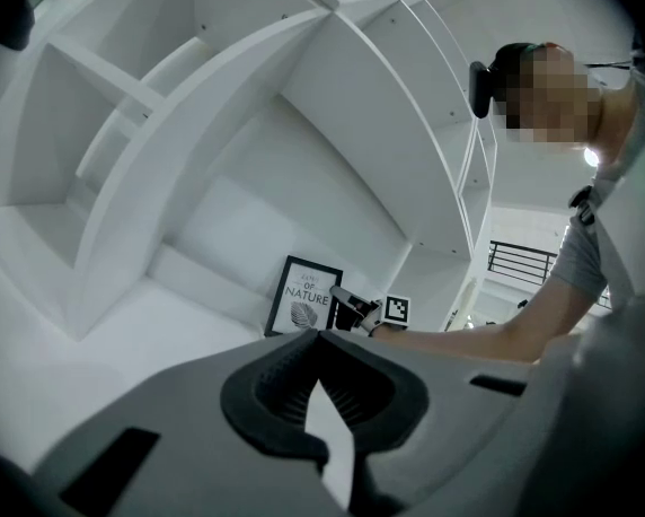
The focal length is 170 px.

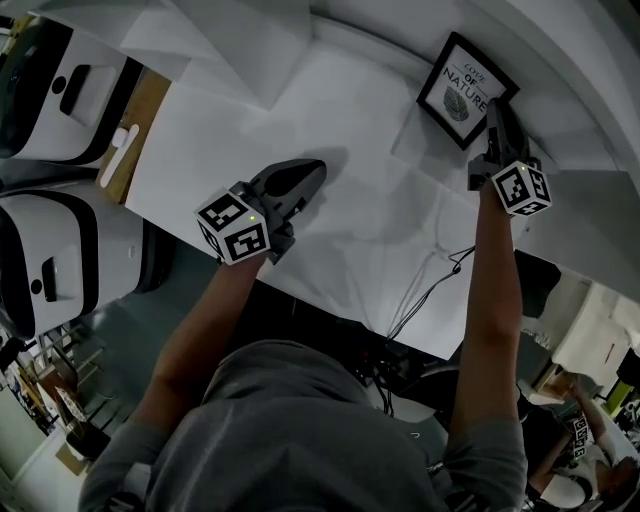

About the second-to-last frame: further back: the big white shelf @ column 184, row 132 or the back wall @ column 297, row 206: The back wall.
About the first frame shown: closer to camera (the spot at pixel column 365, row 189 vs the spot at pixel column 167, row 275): The spot at pixel column 167, row 275.
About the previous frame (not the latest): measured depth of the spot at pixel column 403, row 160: 32.5 cm.
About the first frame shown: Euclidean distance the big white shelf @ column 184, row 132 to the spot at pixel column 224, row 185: 25.4 cm.
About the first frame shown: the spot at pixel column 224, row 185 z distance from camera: 32.8 cm.
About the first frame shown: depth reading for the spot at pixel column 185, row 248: 31.2 cm.
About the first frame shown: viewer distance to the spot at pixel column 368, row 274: 60.8 cm.
